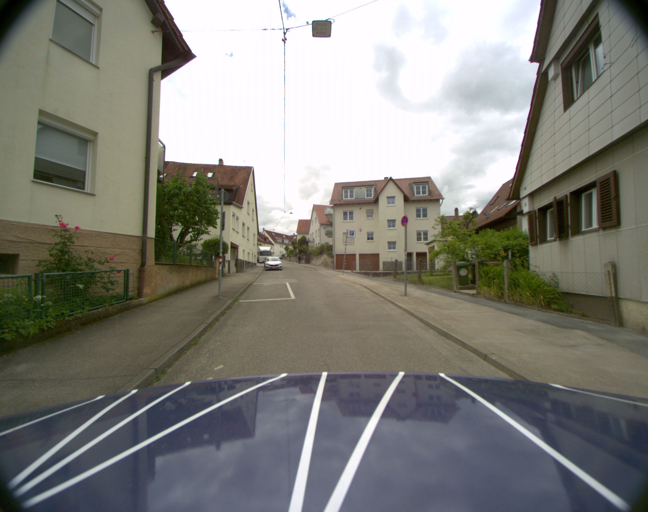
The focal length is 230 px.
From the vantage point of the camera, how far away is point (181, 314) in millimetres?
5850

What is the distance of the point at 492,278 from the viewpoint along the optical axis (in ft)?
23.4

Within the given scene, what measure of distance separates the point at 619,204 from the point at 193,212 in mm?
13895

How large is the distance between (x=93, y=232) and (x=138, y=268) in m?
1.18

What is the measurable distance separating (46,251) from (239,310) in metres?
4.23

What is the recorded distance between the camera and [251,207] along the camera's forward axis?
2694cm

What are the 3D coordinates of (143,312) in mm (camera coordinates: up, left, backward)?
(-1369, 4597, -5769)

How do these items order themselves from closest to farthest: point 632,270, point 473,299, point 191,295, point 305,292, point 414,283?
point 632,270
point 473,299
point 191,295
point 305,292
point 414,283

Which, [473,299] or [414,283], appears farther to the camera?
[414,283]

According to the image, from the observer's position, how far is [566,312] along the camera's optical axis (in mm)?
5580

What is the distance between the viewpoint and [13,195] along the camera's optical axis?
4.23 metres

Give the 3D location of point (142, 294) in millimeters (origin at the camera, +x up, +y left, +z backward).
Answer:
(-957, 4823, -6012)

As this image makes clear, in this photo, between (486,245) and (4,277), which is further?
(486,245)

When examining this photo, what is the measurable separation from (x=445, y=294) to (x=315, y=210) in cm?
4231

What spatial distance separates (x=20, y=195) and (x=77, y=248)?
1239mm

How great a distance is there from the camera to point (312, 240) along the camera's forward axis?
158 feet

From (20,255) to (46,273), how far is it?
1.58 feet

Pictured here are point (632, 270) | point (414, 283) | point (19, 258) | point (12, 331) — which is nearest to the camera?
point (12, 331)

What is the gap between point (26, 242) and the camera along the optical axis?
14.3 feet

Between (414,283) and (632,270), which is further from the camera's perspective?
(414,283)

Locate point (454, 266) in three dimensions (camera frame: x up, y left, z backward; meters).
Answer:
(-0.33, -5.54, -9.75)

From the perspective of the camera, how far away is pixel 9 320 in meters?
3.36

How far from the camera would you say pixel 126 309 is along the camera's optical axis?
5326 mm
